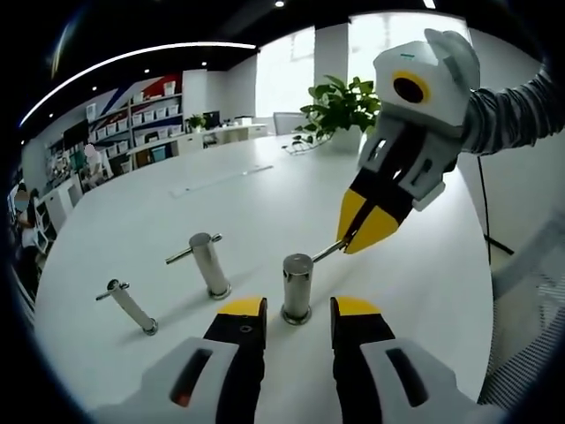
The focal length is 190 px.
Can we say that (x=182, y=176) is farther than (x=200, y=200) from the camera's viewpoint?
Yes

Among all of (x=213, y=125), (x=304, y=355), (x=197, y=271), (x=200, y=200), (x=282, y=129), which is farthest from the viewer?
(x=213, y=125)

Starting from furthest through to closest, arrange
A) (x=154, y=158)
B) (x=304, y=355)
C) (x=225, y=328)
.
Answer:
1. (x=154, y=158)
2. (x=304, y=355)
3. (x=225, y=328)

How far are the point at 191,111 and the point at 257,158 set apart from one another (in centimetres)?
514.7

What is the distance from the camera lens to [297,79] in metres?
2.85

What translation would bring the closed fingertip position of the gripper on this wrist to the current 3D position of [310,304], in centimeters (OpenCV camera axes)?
(1.1, 2.2, 4.1)

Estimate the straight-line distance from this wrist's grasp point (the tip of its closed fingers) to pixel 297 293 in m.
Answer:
0.008

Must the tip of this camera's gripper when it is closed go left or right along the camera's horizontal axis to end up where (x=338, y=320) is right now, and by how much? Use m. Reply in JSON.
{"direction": "right", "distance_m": 0.019}

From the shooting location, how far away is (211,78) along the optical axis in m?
3.99

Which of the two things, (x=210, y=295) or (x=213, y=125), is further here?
(x=213, y=125)

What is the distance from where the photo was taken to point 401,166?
140 millimetres

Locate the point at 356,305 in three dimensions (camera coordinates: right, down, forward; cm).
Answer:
(3.5, 5.0, 9.3)

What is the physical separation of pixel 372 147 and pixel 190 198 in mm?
353

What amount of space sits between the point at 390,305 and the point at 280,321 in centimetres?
10.6

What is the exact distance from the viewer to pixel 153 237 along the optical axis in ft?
0.76

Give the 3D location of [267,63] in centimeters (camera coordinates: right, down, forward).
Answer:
(-59.2, -346.0, 313.4)

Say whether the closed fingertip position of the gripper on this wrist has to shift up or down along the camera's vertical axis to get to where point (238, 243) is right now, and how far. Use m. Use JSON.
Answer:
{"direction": "up", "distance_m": 0.024}

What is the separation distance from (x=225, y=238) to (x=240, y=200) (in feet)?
0.38

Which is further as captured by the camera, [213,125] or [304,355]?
[213,125]

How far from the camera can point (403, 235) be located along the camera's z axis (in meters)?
0.25

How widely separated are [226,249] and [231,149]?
29.01 inches

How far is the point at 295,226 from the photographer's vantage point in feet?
0.88

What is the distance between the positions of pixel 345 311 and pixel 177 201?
379 millimetres

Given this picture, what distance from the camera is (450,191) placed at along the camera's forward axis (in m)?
0.45

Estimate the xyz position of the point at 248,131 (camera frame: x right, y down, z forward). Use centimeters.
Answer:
(-80.4, -150.1, 298.0)

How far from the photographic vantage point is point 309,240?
240mm

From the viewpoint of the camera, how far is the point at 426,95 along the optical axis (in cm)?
7.7
